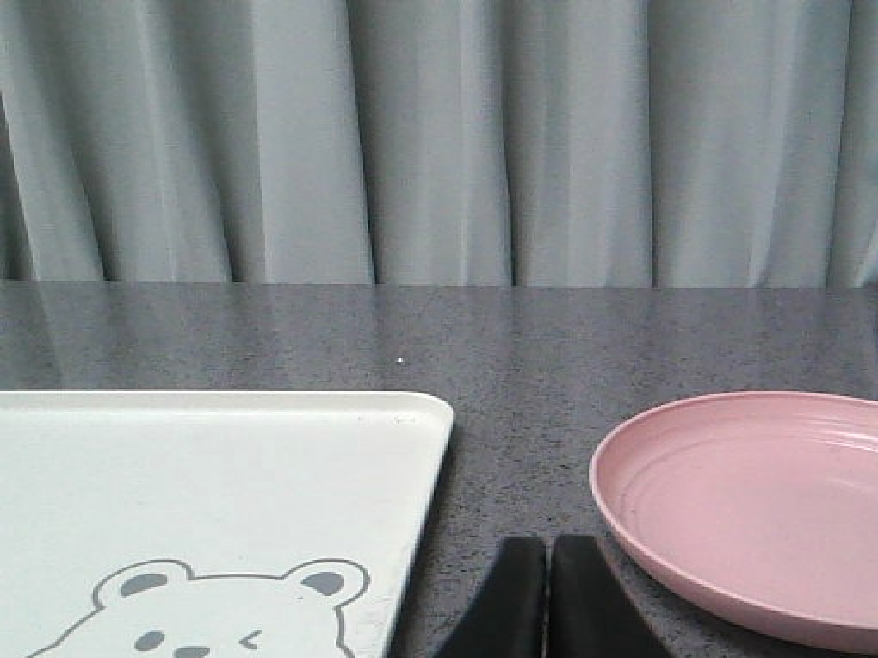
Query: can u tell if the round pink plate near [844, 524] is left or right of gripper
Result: right
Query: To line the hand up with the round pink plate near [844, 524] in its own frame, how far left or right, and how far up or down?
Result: right: 12.9 cm / down: 11.8 cm
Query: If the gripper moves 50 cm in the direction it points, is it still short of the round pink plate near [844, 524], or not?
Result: no
